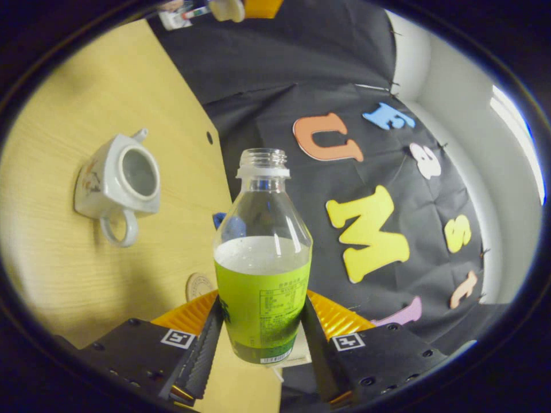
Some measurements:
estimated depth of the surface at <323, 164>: 75 cm
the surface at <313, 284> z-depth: 57 cm
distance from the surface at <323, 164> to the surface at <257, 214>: 71 cm
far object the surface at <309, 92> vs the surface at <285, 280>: the surface at <309, 92>
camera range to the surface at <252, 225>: 10 cm
